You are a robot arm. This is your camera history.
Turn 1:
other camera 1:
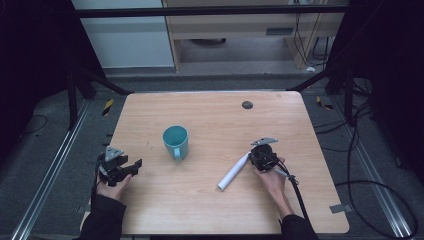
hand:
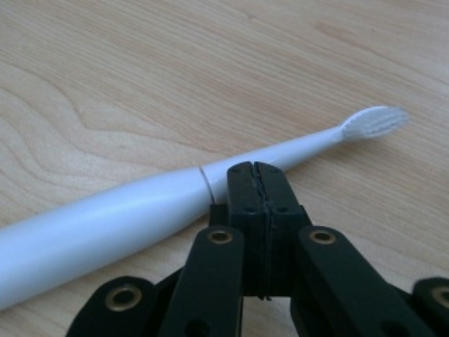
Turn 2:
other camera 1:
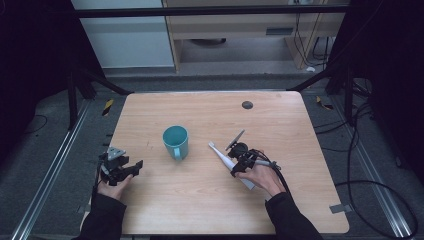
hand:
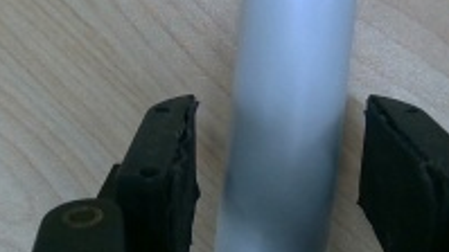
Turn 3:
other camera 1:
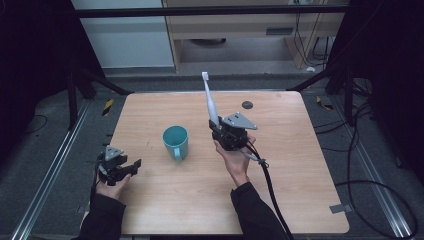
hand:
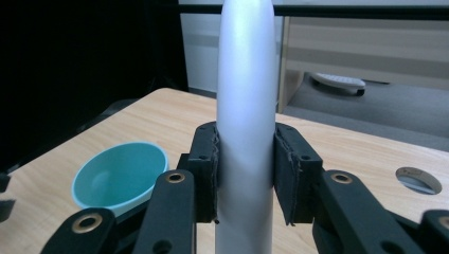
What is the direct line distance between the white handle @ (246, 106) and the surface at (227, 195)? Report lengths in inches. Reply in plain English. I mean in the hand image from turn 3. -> I get 1.4in.
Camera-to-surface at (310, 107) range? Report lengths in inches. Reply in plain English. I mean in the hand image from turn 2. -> Estimated at 3.9in.
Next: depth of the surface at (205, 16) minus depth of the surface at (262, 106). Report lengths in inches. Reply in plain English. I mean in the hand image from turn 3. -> Roughly 51.0in farther from the camera.
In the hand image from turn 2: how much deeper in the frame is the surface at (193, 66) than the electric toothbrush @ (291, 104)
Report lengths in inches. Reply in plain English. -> It's 0.8in farther away.
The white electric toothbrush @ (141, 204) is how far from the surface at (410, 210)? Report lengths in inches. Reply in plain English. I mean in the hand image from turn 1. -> About 4.1in, straight-line.
